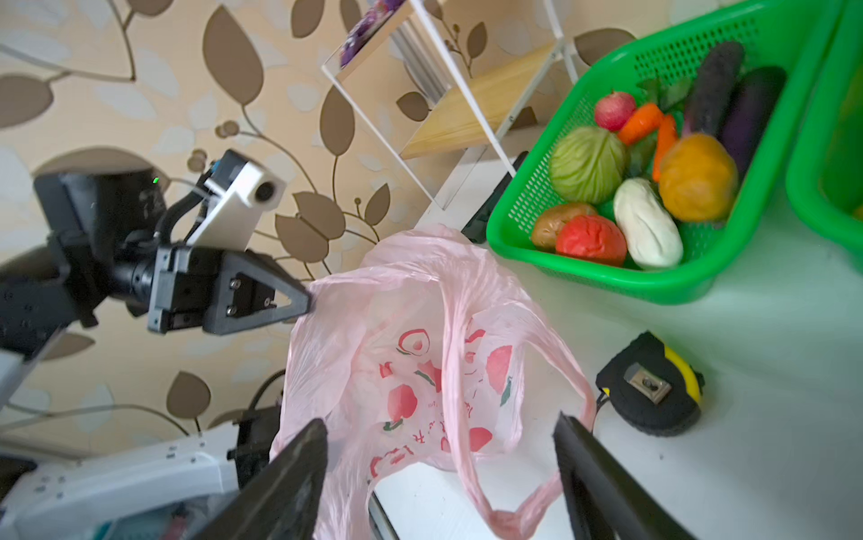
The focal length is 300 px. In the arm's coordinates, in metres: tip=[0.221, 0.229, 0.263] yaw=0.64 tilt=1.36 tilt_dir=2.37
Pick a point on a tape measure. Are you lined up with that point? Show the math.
Tape measure: pixel (654, 388)
Where the gripper would land, going straight down: below the picture
Offset right in the picture ≈ 0.063 m
Offset up in the picture ≈ 0.086 m
Picture right, in the arm's axes = (cos(yaw), sin(yaw)) = (cos(0.64), sin(0.64)) = (0.802, 0.597)
Picture up, in the arm's axes = (-sin(yaw), cos(yaw)) = (-0.597, 0.802)
Move = offset right · picture right + offset up · picture up = 0.063 · (0.802, 0.597) + 0.086 · (-0.597, 0.802) = (-0.001, 0.107) m
Goal = tip + move = (0.221, 0.229) + (-0.001, 0.107) = (0.220, 0.336) m
Length of the move = √((-0.001)² + 0.107²) = 0.107 m
Lined up (within 0.02 m)? 0.107 ≥ 0.02, so no
